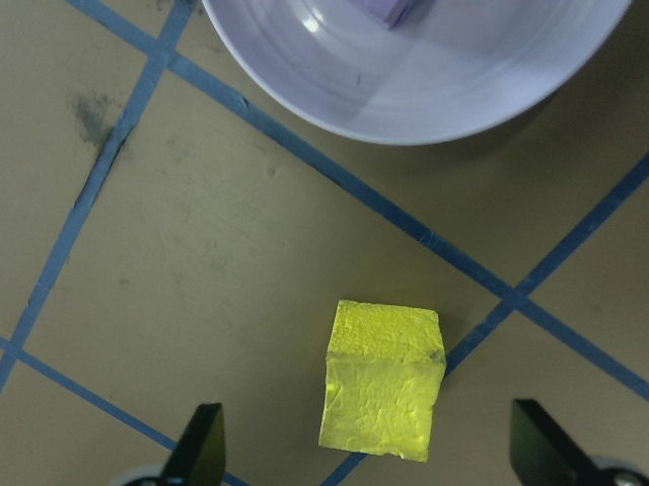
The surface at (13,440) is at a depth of 36.0 cm.
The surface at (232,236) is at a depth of 28.1 cm.
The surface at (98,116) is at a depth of 26.4 cm.
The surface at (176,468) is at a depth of 11.0 cm.
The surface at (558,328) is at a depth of 27.8 cm.
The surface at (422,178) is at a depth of 25.6 cm.
